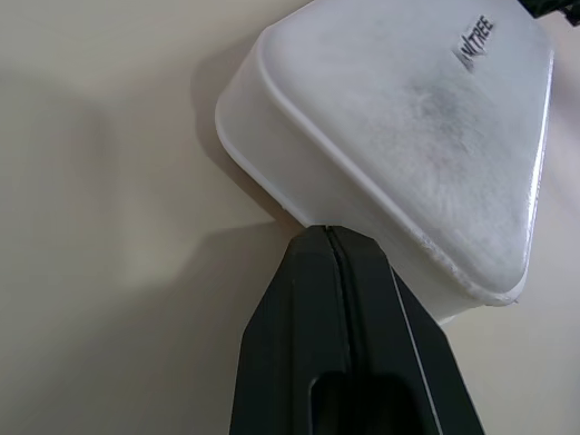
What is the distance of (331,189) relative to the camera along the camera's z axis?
0.306 ft

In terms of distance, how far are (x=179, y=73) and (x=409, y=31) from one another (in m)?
0.07

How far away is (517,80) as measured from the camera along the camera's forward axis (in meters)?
0.14

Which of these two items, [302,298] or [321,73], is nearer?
[302,298]

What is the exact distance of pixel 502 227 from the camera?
0.10 m

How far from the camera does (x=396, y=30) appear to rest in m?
0.12

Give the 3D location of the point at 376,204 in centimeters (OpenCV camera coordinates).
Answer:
(1.8, -0.3, 8.9)

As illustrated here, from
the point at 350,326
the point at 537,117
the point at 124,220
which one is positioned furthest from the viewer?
the point at 537,117

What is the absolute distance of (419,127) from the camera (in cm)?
10.2

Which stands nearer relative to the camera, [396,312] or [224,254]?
[396,312]

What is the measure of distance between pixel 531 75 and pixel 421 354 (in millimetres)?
136

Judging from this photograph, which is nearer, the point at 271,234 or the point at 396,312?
the point at 396,312

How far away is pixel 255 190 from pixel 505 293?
6.2cm

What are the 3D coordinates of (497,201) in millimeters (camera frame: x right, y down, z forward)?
(49, -4, 103)

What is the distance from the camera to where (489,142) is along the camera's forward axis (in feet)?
0.38

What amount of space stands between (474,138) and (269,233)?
5.8 cm

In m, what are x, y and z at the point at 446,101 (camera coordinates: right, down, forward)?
(0.041, -0.031, 0.114)

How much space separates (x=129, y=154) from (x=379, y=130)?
0.06m

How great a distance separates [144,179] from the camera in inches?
3.79

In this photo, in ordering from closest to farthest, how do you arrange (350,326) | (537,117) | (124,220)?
1. (350,326)
2. (124,220)
3. (537,117)

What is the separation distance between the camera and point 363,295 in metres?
0.07

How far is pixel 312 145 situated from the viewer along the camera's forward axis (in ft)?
0.29
